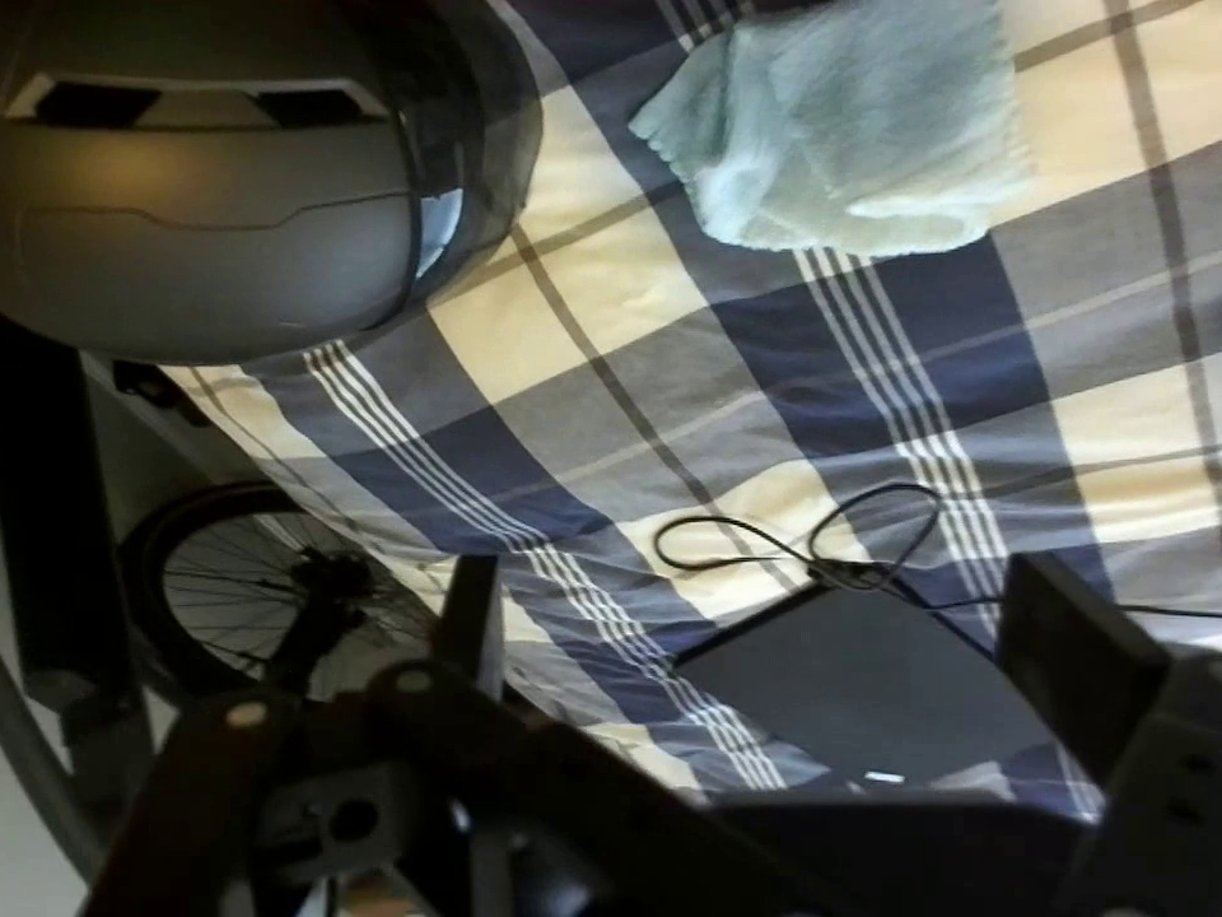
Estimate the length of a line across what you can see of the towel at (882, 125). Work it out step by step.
True span ≈ 17.7 cm
Opposite edges: (652, 147), (1019, 113)
Span in pixels = √((1019 - 652)² + (147 - 113)²) = 369 px
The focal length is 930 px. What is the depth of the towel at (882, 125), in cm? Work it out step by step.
Distance from the camera = focal length · true span / span in pixels = 930 · 17.7 / 369 = 44.6 cm
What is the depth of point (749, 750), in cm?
98.4
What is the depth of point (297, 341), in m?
0.479
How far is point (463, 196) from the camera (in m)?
0.481
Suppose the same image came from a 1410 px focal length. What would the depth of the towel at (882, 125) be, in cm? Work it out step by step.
Distance from the camera = focal length · true span / span in pixels = 1410 · 17.7 / 369 = 67.6 cm
